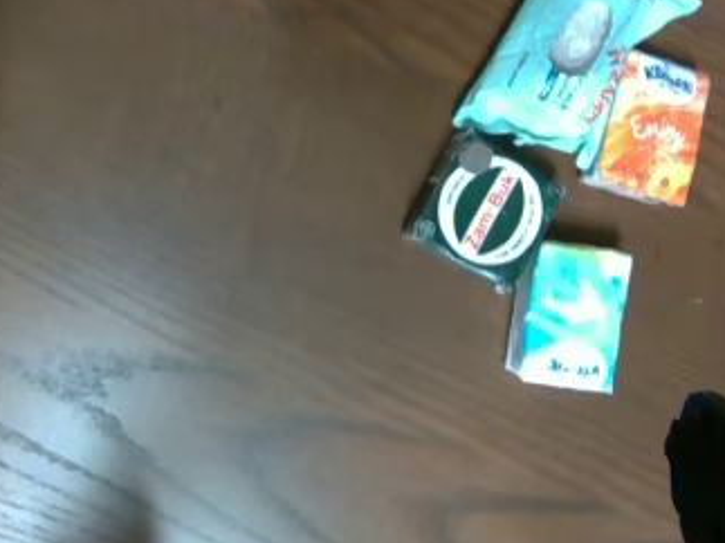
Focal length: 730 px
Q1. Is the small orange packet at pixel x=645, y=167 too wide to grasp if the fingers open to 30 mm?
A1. Yes

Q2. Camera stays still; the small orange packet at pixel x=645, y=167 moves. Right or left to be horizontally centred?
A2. Left

